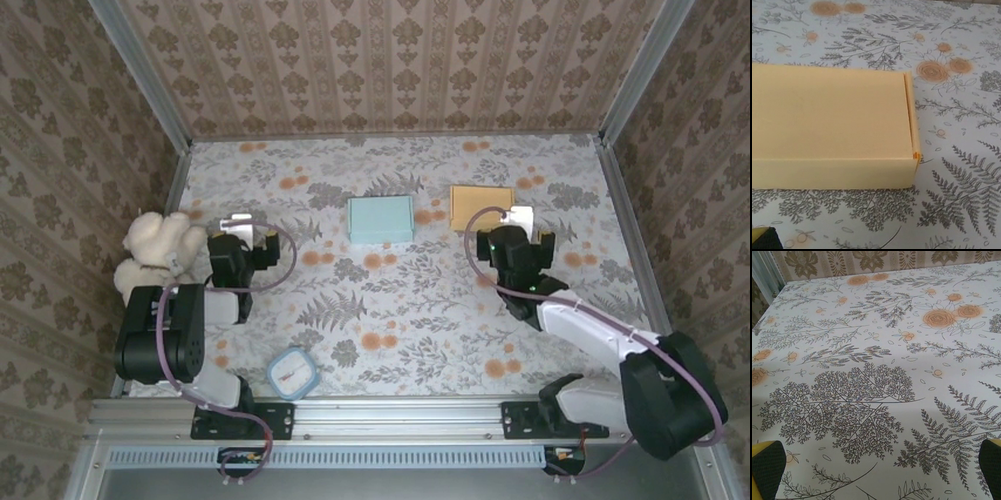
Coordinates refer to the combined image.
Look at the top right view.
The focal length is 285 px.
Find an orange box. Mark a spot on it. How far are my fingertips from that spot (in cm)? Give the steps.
Where the fingertips would meet: pixel (920, 239), depth ≈ 9.3 cm
Orange box: pixel (817, 128), depth ≈ 22.0 cm
Forward = object depth − fingertip depth = 22.0 − 9.3 = 12.7 cm
Right of the fingertips ≈ -7.8 cm
Down from the fingertips ≈ -3.7 cm
Total distance = √(forward² + right² + down²) = √(12.7² + (-7.8)² + (-3.7)²) = 15.4 cm
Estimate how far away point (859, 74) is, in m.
0.265
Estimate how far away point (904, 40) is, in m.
0.379
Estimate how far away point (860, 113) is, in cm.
23.6
